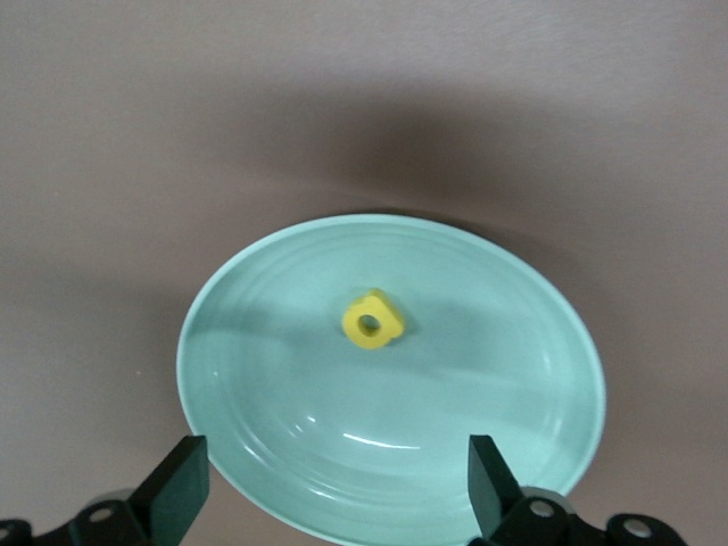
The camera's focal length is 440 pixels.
(1) how much further back is the spot at pixel (344, 456) compared to the spot at pixel (627, 146)
Use inches. No need to be exact. Leave out the unit.
Solution: 3
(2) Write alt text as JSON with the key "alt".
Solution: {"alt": "A small yellow piece with a hole on a pale turquoise plate, with black gripper fingers at the bottom edge"}
(3) Quick one: depth of the pale green plate at pixel (262, 398) in inches? No need to be exact. Leave out the unit.
Solution: 9
(4) How far is the spot at pixel (55, 339) located from the pale green plate at pixel (262, 398) in inches? No need to be exact. Leave out the unit.
Solution: 5
(5) From the camera, how far is the spot at pixel (282, 41) in inches? No need to be exact. Leave out the unit.
Solution: 7
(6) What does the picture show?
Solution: It shows a robot gripper's view of a shiny pale turquoise plate holding a small yellow object with a hole in it.
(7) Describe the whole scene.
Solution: A glossy pale turquoise plate sits on a plain brownish-grey surface, with a small yellow object with a round hole lying on it. Two black gripper fingers reach in from the bottom corners of the view. Soft shadows fall across the surface and the plate.
